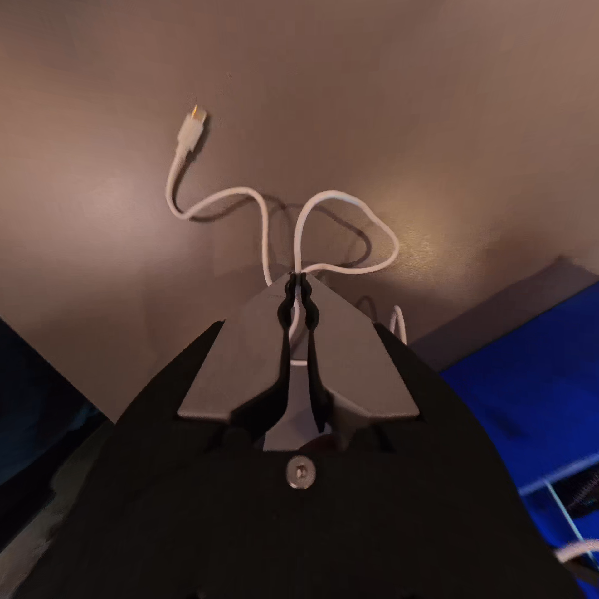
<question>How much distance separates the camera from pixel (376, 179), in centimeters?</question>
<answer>17.2 centimeters</answer>
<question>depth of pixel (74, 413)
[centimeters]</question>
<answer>38.0 centimeters</answer>
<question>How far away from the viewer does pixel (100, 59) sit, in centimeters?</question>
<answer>15.6 centimeters</answer>
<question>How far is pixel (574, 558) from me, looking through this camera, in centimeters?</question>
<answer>15.6 centimeters</answer>
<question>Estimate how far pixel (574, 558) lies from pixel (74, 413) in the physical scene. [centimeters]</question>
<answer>55.8 centimeters</answer>
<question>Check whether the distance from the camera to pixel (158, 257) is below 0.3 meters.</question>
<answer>Yes</answer>
